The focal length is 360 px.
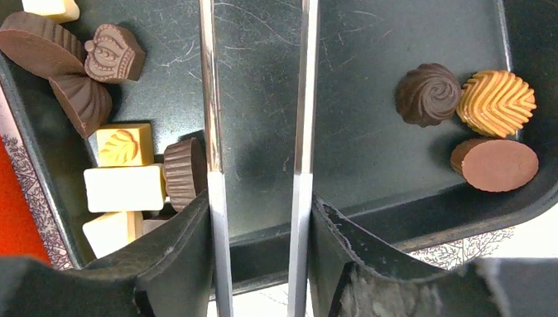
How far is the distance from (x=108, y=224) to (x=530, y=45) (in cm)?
20.7

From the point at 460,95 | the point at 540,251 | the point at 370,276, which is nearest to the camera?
the point at 370,276

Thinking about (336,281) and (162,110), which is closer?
(336,281)

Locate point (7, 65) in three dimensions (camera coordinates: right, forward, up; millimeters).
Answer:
(-117, 146, 40)

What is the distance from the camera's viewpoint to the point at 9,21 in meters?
0.139

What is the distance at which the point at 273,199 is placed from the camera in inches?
7.28

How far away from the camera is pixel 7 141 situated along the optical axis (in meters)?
0.177

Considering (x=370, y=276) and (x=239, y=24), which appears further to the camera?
(x=239, y=24)

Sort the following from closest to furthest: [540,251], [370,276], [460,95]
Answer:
[370,276], [460,95], [540,251]

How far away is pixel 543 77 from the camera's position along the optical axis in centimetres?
16.3

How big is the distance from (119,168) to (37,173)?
0.114 feet

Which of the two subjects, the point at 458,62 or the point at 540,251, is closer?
the point at 458,62

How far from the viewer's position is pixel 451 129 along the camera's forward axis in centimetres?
18.0

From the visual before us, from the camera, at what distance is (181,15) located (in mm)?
166

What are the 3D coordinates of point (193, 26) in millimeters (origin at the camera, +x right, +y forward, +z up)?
(-41, 167, 62)

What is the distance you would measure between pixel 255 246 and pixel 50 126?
115mm

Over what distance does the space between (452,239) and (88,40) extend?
194mm

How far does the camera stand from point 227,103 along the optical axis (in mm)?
175

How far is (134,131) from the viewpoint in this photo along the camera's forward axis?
0.162 meters

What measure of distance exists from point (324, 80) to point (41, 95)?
133mm

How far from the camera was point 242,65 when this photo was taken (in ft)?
0.563

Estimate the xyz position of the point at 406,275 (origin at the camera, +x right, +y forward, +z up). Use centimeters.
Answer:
(2.4, 6.9, -2.2)

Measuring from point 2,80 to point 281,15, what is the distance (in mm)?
126
